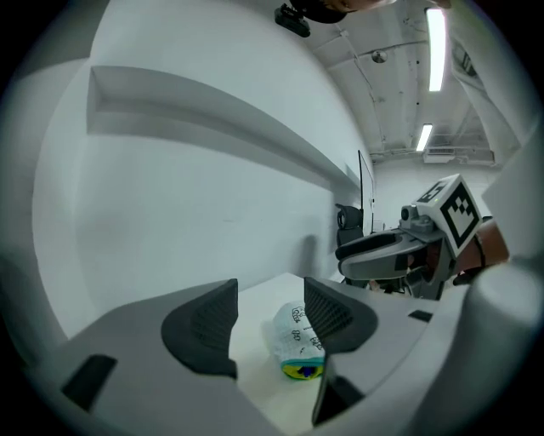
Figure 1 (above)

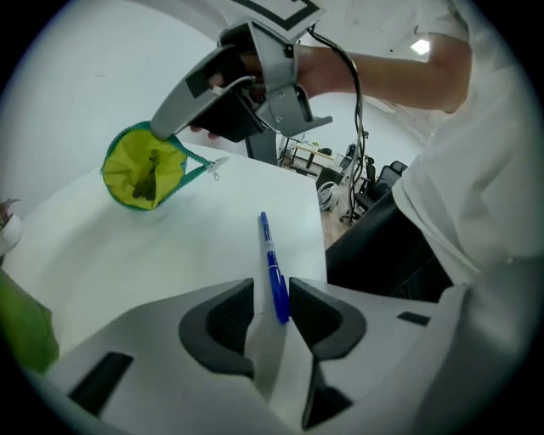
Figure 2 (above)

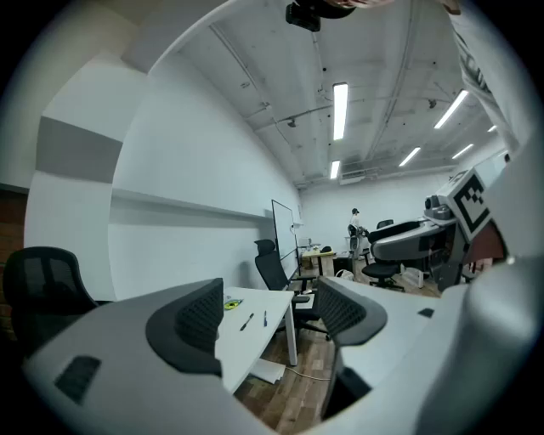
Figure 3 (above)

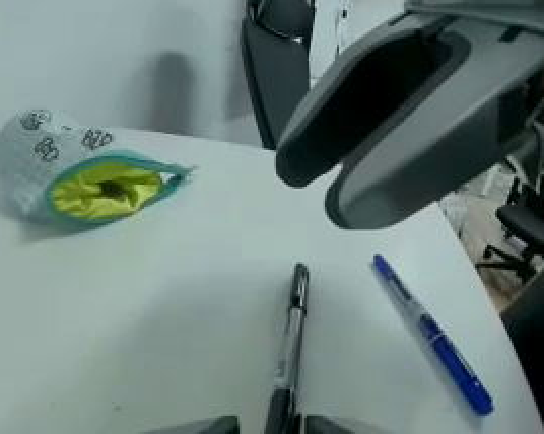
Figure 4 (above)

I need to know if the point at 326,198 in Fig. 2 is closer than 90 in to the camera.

yes

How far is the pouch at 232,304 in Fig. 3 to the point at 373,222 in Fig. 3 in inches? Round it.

218 in

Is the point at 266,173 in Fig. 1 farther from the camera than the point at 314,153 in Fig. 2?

no

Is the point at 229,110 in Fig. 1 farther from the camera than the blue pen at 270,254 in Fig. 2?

yes

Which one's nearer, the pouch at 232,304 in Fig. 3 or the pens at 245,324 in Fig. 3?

the pens

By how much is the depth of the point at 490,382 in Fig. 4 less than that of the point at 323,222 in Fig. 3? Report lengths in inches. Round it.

192 in

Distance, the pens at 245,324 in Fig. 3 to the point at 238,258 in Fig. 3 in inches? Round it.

36 in

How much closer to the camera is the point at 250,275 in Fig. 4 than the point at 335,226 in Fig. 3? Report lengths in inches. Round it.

181 in

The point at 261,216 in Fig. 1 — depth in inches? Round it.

25 in

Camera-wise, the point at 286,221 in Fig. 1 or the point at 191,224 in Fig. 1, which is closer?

the point at 191,224 in Fig. 1

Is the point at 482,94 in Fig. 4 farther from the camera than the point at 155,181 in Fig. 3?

no

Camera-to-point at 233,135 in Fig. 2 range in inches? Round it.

5 in

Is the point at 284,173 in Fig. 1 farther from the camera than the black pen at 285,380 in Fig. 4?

yes

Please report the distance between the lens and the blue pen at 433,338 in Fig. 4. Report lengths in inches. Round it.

6 in

